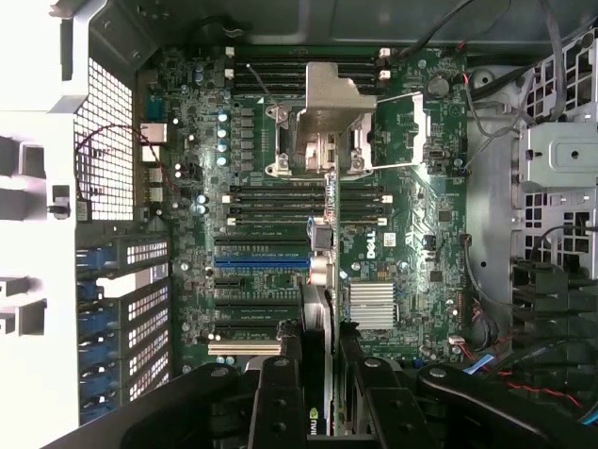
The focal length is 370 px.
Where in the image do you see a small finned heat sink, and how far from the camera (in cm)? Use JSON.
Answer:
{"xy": [371, 304], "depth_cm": 35.4}

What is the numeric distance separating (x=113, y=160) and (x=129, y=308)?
0.370 ft

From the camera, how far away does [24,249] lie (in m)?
0.368

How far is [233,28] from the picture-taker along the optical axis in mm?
331

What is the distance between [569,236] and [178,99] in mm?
370

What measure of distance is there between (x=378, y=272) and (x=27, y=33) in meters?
0.428

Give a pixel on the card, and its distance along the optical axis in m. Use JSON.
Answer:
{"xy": [318, 328], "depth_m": 0.143}

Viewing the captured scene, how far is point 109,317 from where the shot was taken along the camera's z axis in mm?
247

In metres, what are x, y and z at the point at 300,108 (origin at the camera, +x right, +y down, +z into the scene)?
(0.002, -0.111, 0.354)

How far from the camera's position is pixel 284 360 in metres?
0.111

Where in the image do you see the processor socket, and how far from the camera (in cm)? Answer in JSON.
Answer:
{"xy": [359, 141], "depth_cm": 34.9}

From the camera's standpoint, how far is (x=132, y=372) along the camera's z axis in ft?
0.879

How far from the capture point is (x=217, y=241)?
13.83 inches

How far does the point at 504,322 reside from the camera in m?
0.364

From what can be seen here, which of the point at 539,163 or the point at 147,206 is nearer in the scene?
the point at 539,163

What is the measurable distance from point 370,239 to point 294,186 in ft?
0.292

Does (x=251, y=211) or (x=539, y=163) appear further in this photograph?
(x=251, y=211)

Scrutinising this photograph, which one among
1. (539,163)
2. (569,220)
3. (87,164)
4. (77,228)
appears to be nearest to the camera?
(77,228)

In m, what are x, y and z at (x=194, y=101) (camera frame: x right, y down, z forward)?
(-0.100, -0.118, 0.356)

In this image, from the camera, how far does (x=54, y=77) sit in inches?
14.78
